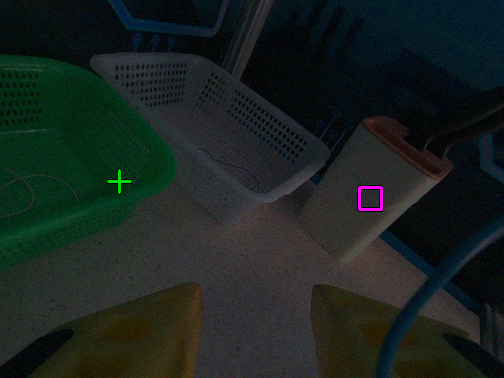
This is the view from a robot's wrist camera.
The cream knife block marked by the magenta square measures 4.8 in across.
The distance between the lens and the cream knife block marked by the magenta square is 17.3 in.
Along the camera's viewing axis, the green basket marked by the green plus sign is 16.3 in out.
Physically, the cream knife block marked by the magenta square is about 8.0 in in length.
